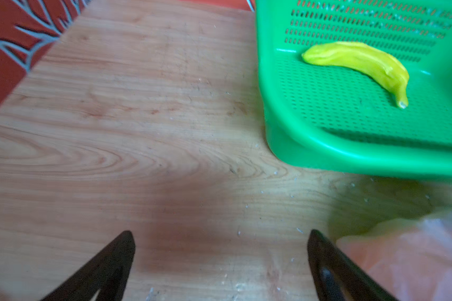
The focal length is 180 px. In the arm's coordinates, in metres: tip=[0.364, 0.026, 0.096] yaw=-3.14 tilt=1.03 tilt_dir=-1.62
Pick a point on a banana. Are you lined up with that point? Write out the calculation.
Banana: pixel (355, 55)
Where the gripper would land, going straight down: (211, 248)
Error right in the image: about 0.218 m
Error up in the image: about 0.238 m
Image right, in the arm's axes = (cos(yaw), sin(yaw)) = (cos(-3.14), sin(-3.14)) = (-1.000, -0.002)
Image up, in the arm's axes = (-sin(yaw), cos(yaw)) = (0.002, -1.000)
Move = error right * image right + error up * image up = 0.218 * (-1.000, -0.002) + 0.238 * (0.002, -1.000) = (-0.218, -0.238) m
Goal = tip + move = (0.364, 0.026) + (-0.218, -0.238) = (0.146, -0.212) m
Length of the move = sqrt((-0.218)^2 + (-0.238)^2) = 0.323 m
Lined up (within 0.02 m)? 0.323 >= 0.02, so no
